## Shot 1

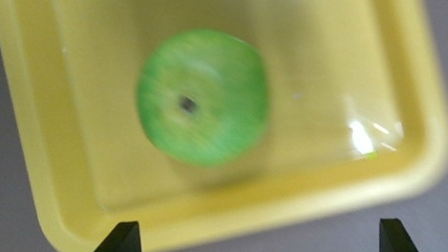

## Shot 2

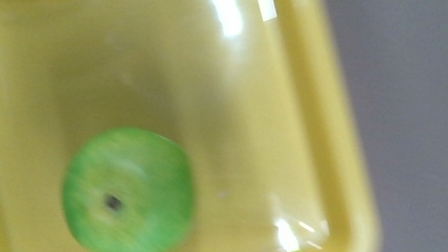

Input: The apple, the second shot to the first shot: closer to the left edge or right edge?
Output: right edge
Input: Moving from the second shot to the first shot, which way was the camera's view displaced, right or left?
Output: left
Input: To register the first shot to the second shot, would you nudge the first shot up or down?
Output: down
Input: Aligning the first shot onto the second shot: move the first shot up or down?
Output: down
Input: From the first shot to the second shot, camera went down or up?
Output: up
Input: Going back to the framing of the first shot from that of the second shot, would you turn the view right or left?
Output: left
